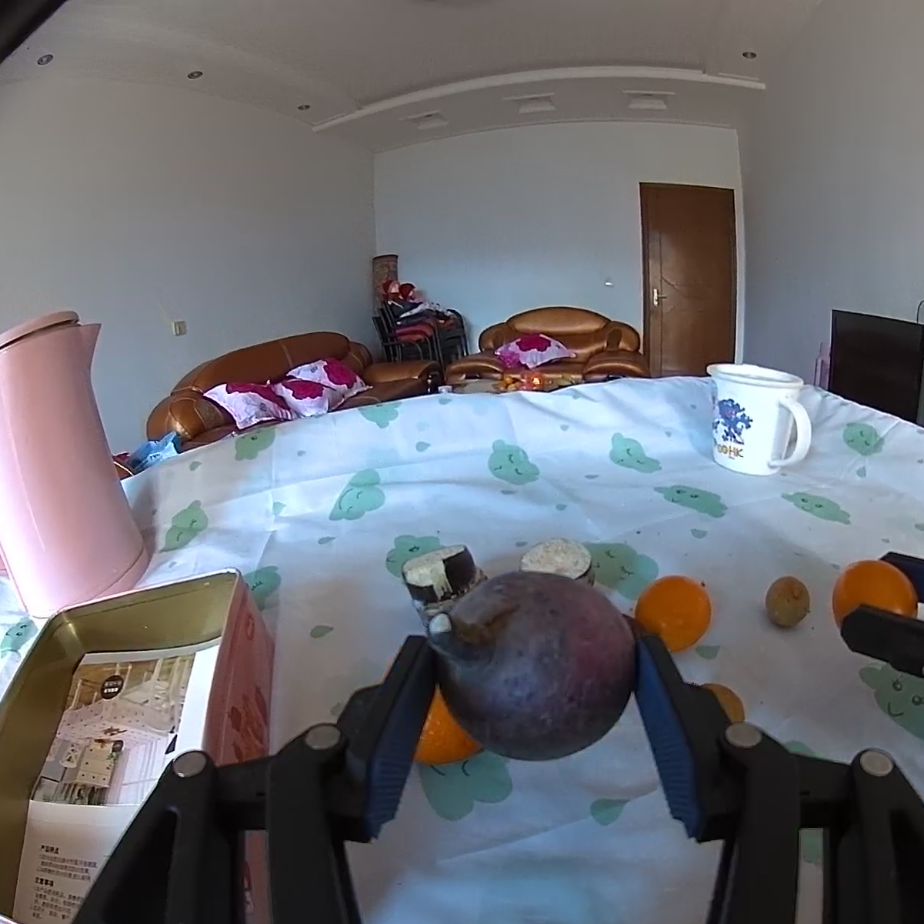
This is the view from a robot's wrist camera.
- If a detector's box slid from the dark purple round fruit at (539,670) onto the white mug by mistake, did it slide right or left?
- right
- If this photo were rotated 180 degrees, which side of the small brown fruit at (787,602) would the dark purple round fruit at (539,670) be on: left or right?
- right
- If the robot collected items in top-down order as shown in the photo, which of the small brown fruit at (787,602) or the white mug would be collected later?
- the small brown fruit
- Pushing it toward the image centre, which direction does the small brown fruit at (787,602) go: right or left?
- left
